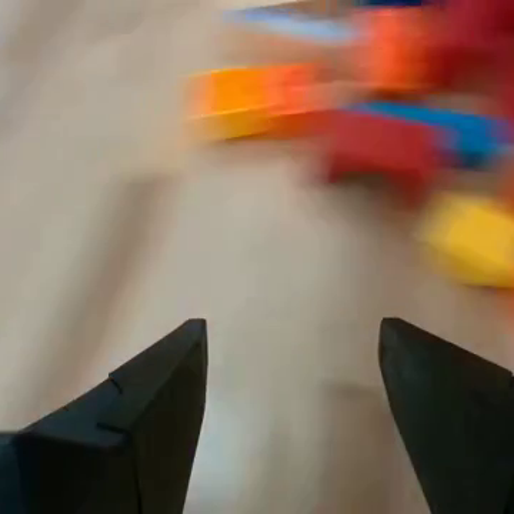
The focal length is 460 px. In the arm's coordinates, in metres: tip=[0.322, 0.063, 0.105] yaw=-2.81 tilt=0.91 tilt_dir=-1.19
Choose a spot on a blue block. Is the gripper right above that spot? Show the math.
Blue block: pixel (479, 140)
Spot straight below the gripper: (291, 429)
Offset right in the picture ≈ 0.099 m
Offset up in the picture ≈ 0.132 m
Picture right, in the arm's axes = (cos(yaw), sin(yaw)) = (cos(-2.81), sin(-2.81)) = (-0.946, -0.326)
Picture up, in the arm's axes = (-sin(yaw), cos(yaw)) = (0.326, -0.946)
Move = offset right × picture right + offset up × picture up = 0.099 × (-0.946, -0.326) + 0.132 × (0.326, -0.946) = (-0.051, -0.157) m
Goal = tip + move = (0.322, 0.063) + (-0.051, -0.157) = (0.271, -0.094) m
Length of the move = √((-0.051)² + (-0.157)²) = 0.165 m
Lined up (within 0.02 m)? 0.165 ≥ 0.02, so no
